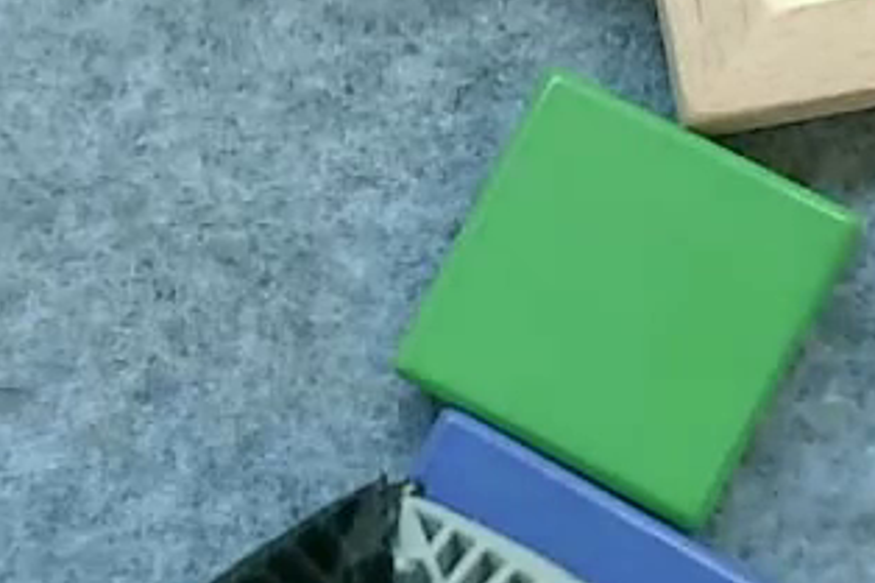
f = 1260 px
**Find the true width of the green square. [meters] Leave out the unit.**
0.035

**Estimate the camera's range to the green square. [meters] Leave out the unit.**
0.125

